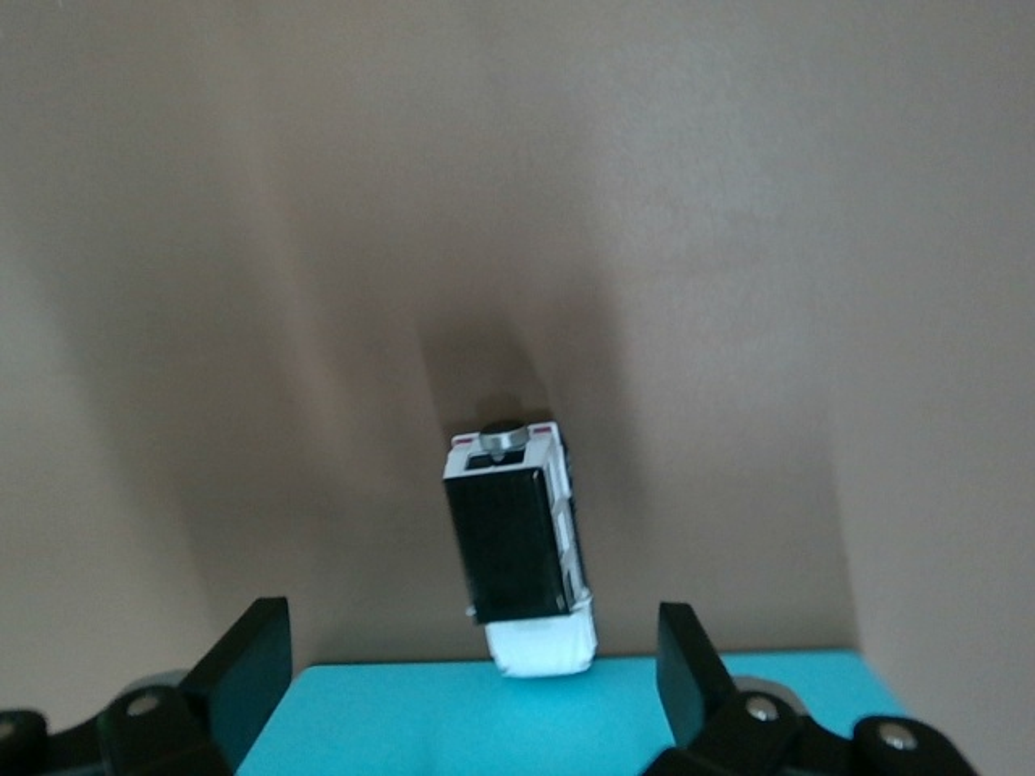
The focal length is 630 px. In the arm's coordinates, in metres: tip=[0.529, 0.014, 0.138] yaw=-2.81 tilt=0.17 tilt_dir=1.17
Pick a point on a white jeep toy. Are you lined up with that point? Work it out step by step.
White jeep toy: at (519, 547)
Going straight down, the gripper lands at: (519, 481)
Gap right in the picture ≈ -0.001 m
Gap up in the picture ≈ -0.029 m
Picture right, in the arm's axes = (cos(yaw), sin(yaw)) = (cos(-2.81), sin(-2.81)) = (-0.946, -0.326)
Picture up, in the arm's axes = (-sin(yaw), cos(yaw)) = (0.326, -0.946)
Move = gap right × picture right + gap up × picture up = -0.001 × (-0.946, -0.326) + (-0.029) × (0.326, -0.946) = (-0.009, 0.028) m
New position = tip + move = (0.529, 0.014) + (-0.009, 0.028) = (0.520, 0.042) m
Length of the move = √((-0.009)² + 0.028²) = 0.029 m
Lined up (within 0.02 m)? 0.029 ≥ 0.02, so no
